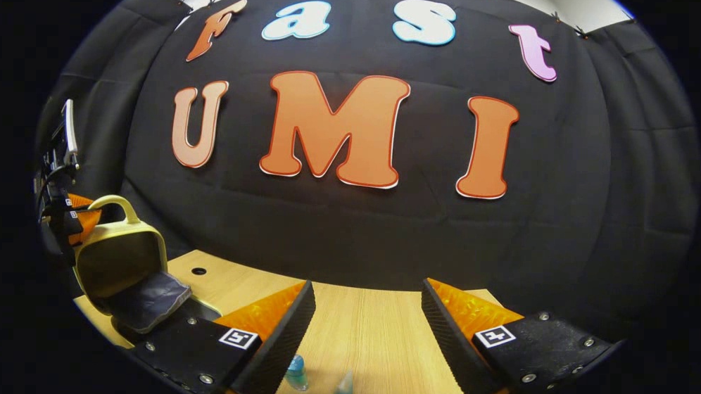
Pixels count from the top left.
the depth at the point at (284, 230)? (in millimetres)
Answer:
606 mm
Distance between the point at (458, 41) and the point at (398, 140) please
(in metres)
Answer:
0.388 m
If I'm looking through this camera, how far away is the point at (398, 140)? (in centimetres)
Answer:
50.8 cm
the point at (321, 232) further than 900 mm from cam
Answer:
No
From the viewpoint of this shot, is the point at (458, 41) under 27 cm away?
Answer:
No
